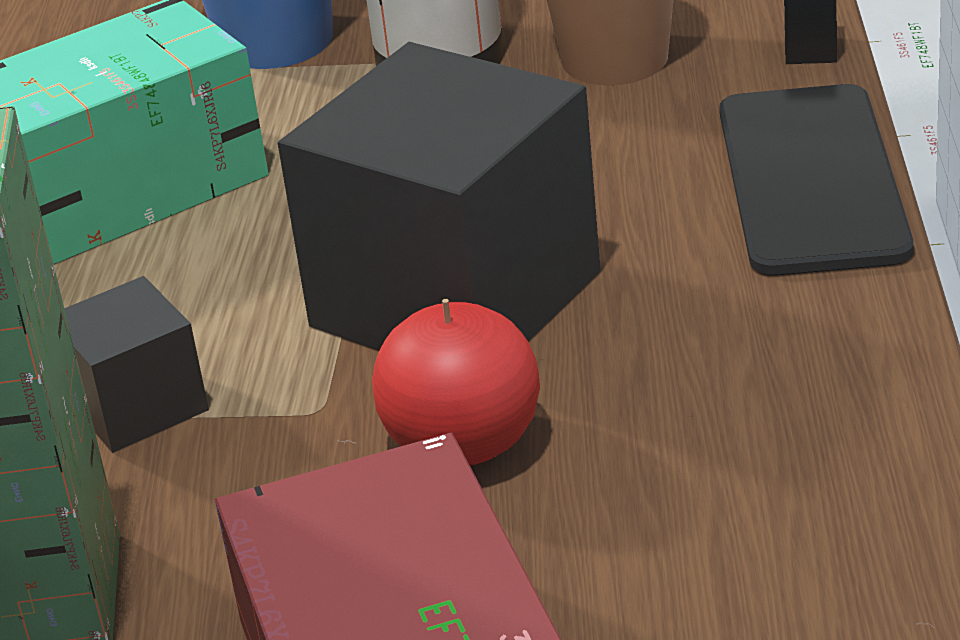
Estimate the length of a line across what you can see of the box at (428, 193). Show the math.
True span ~ 13.3 cm
Opposite edges: (288, 205), (593, 181)
Apparent span = sqrt((593 - 288)**2 + (205 - 181)**2) = 306 px
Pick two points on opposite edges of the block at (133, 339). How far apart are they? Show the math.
True span ~ 6.4 cm
Opposite edges: (120, 286), (156, 432)
Apparent span = sqrt((156 - 120)**2 + (432 - 286)**2) = 150 px
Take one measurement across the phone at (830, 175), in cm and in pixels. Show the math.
True span ~ 7.4 cm
Opposite edges: (736, 195), (889, 164)
Apparent span = sqrt((889 - 736)**2 + (195 - 164)**2) = 156 px
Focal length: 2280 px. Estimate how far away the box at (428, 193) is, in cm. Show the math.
Depth = focal length * true span / apparent span = 2280 * 13.3 / 306 = 99.1 cm
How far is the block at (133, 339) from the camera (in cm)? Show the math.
Depth = focal length * true span / apparent span = 2280 * 6.4 / 150 = 97.3 cm
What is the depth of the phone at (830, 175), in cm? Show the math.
Depth = focal length * true span / apparent span = 2280 * 7.4 / 156 = 108.2 cm
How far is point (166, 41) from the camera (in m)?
1.085
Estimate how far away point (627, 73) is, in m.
1.151
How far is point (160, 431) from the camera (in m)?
0.956
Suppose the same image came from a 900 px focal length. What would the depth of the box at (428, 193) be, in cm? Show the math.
Depth = focal length * true span / apparent span = 900 * 13.3 / 306 = 39.1 cm
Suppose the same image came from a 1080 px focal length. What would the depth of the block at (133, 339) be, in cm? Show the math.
Depth = focal length * true span / apparent span = 1080 * 6.4 / 150 = 46.1 cm
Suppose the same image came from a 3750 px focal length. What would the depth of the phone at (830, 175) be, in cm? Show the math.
Depth = focal length * true span / apparent span = 3750 * 7.4 / 156 = 177.9 cm
